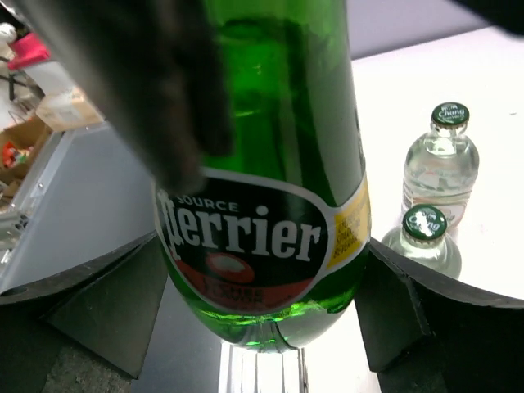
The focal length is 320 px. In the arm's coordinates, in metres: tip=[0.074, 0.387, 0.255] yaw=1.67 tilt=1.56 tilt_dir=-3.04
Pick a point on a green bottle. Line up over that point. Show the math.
Green bottle: at (266, 249)
Going straight down, the gripper lands at: (331, 355)
Offset right in the picture ≈ 0.023 m (as if seen from straight overhead; perspective puts the point's pixel left of the landing spot)
Offset up in the picture ≈ -0.042 m (as if seen from straight overhead; perspective puts the point's pixel above the landing spot)
Picture right, in the arm's axes = (cos(yaw), sin(yaw)) = (cos(1.67), sin(1.67)) = (-0.099, 0.995)
Picture up, in the arm's axes = (-sin(yaw), cos(yaw)) = (-0.995, -0.099)
Move = offset right × picture right + offset up × picture up = 0.023 × (-0.099, 0.995) + (-0.042) × (-0.995, -0.099) = (0.040, 0.027) m
Target = tip + move = (0.074, 0.387) + (0.040, 0.027) = (0.114, 0.414) m
Distance to move = √(0.040² + 0.027²) = 0.048 m
Lined up to begin with (within 0.02 m)? 0.048 ≥ 0.02, so no
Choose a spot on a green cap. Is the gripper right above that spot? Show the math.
Green cap: at (424, 223)
Going straight down, the gripper lands at: (331, 355)
Offset right in the picture ≈ 0.088 m
Offset up in the picture ≈ 0.039 m
Picture right, in the arm's axes = (cos(yaw), sin(yaw)) = (cos(1.67), sin(1.67)) = (-0.099, 0.995)
Picture up, in the arm's axes = (-sin(yaw), cos(yaw)) = (-0.995, -0.099)
Move = offset right × picture right + offset up × picture up = 0.088 × (-0.099, 0.995) + 0.039 × (-0.995, -0.099) = (-0.048, 0.084) m
Target = tip + move = (0.074, 0.387) + (-0.048, 0.084) = (0.026, 0.471) m
Distance to move = √((-0.048)² + 0.084²) = 0.097 m
Lined up (within 0.02 m)? 0.097 ≥ 0.02, so no
